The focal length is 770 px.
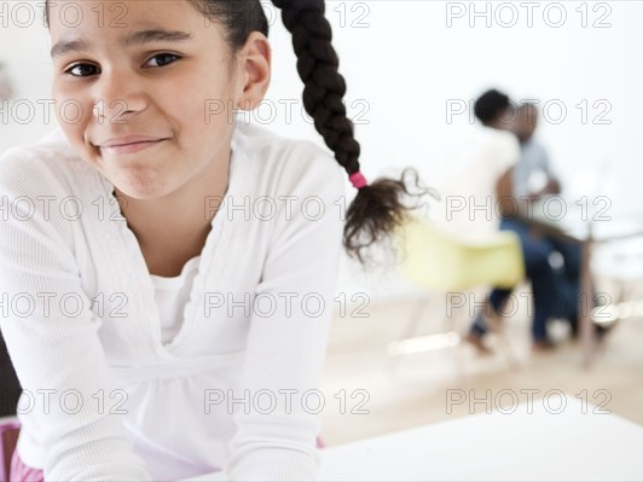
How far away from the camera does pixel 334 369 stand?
10.1 feet

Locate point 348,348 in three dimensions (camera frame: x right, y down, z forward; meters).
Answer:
(0.12, 0.47, 3.33)

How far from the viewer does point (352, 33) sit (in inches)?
142

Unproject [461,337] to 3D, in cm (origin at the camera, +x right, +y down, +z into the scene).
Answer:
(58, 40, 322)

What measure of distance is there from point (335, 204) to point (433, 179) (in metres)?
3.08

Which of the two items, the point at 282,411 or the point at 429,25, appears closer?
the point at 282,411

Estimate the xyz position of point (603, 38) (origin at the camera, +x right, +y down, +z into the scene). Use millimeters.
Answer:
(1620, -1166, 4408)

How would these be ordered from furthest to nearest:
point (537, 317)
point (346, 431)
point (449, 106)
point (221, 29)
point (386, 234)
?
point (449, 106) > point (537, 317) > point (346, 431) > point (386, 234) > point (221, 29)

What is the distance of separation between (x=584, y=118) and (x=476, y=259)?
6.40 ft

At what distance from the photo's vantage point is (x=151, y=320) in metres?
0.94

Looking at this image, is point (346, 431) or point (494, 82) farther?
point (494, 82)

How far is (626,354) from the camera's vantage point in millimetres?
3205

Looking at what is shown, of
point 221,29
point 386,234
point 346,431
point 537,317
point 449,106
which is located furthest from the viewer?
point 449,106

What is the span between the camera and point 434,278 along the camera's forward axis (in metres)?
2.95

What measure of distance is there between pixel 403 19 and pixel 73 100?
3.15 meters

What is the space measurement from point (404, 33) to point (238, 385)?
9.88ft

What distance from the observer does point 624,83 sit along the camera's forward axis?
179 inches

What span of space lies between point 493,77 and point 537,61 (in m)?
0.31

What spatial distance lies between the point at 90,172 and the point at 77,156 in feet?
0.09

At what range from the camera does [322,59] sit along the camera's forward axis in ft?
3.15

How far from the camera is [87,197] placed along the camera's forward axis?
0.90 meters

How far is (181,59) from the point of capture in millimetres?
793
